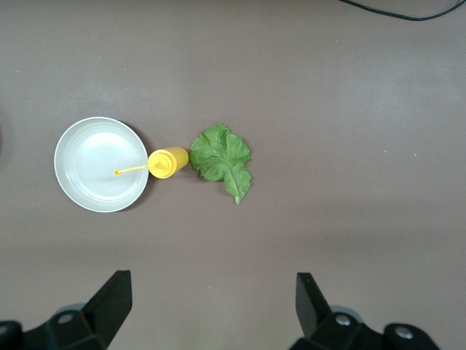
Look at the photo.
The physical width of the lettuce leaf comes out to 141 millimeters.
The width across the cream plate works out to 182 millimeters.
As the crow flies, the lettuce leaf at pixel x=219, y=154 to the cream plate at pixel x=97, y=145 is 259 millimeters.
